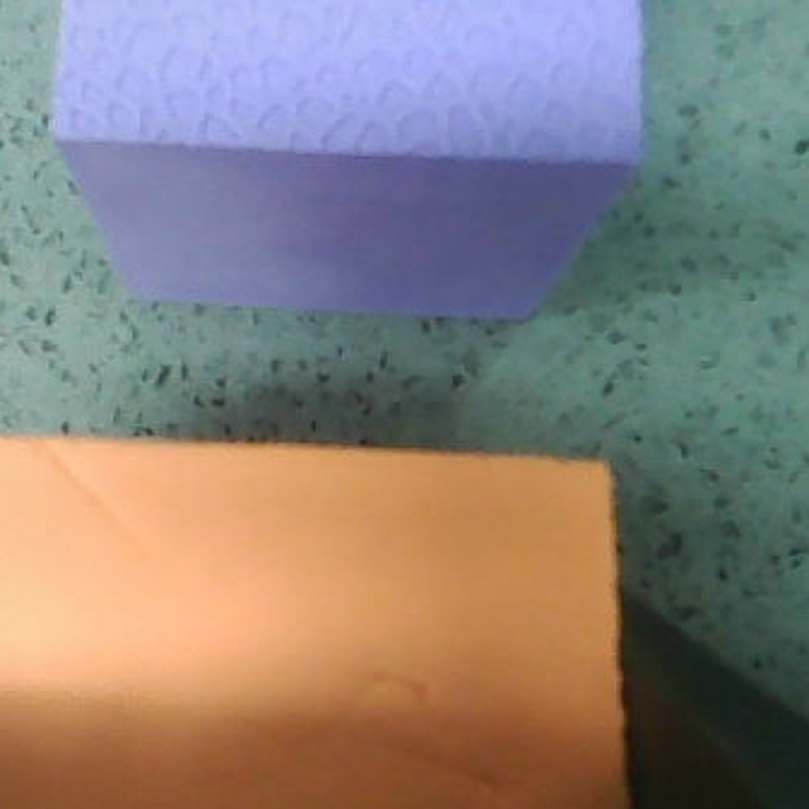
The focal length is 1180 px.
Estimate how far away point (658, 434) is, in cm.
17.3
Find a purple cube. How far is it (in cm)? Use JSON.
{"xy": [347, 80], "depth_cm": 12.2}
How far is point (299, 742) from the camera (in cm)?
9.6
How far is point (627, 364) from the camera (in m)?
0.176
